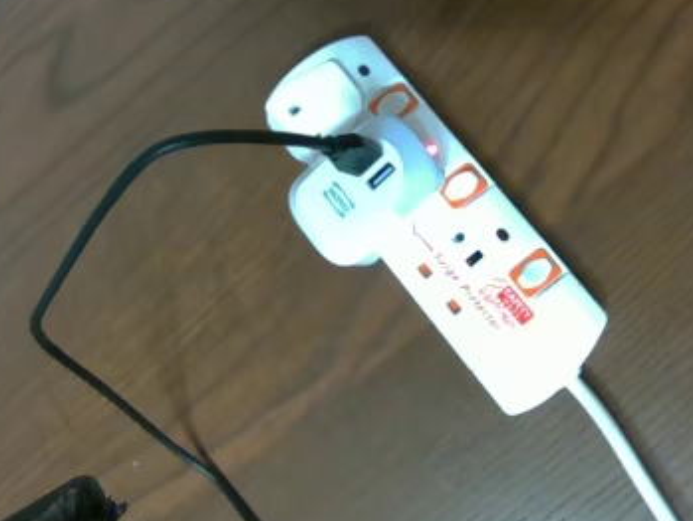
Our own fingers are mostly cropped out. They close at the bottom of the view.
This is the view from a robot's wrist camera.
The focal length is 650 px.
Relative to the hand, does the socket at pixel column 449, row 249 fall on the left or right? Right, no doubt.
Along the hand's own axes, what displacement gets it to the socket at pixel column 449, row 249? Move 16 millimeters to the right, 45 millimeters down and 216 millimeters forward.
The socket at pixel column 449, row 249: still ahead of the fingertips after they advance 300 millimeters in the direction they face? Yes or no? No.
